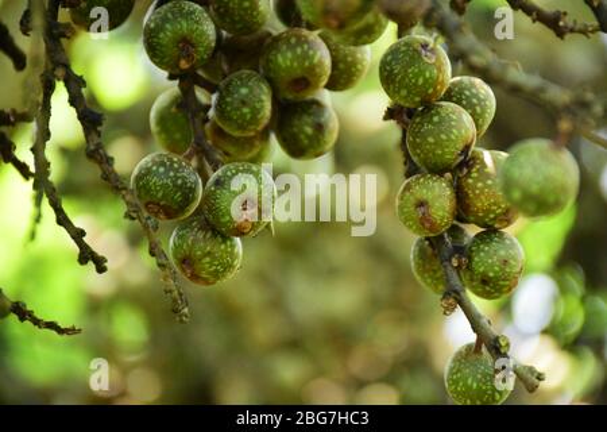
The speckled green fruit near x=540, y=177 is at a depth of 18 inches.
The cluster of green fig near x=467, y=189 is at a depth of 23 inches.
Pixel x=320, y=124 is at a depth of 26 inches.
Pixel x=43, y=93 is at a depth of 22 inches.
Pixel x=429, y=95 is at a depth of 23 inches.
